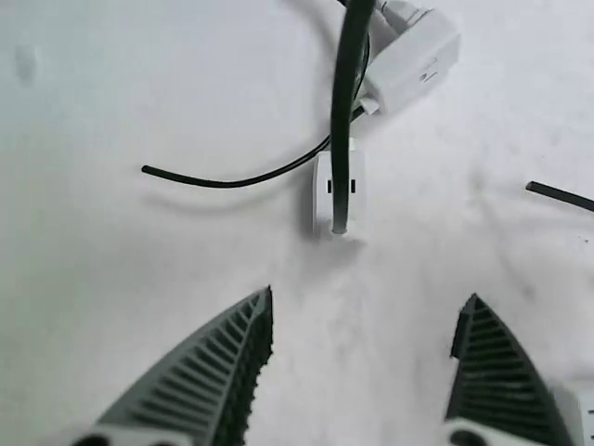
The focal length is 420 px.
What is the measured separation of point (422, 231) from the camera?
0.743ft

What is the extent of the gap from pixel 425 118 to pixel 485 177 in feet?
0.15

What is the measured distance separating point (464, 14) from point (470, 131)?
0.209 feet

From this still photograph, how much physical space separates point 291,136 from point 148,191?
90mm

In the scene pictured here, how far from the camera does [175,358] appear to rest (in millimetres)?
95

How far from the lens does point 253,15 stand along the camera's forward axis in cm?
24.1

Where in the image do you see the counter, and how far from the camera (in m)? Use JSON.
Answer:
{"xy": [111, 111], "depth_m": 0.249}

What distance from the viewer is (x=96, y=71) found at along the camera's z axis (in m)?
0.25

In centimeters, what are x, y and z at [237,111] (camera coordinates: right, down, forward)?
(-3.4, -6.4, 24.0)

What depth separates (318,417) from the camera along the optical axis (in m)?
0.23

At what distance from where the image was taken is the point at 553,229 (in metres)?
0.22

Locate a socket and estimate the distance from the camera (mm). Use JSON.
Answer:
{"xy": [356, 206], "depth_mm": 210}

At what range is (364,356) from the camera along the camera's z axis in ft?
0.75

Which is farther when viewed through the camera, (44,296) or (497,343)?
(44,296)

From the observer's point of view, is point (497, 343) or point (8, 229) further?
point (8, 229)

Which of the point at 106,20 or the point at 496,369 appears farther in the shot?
the point at 106,20

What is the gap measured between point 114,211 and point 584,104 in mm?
264

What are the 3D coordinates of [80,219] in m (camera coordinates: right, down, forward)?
(-0.128, -0.002, 0.249)

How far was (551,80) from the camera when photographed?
0.22 metres
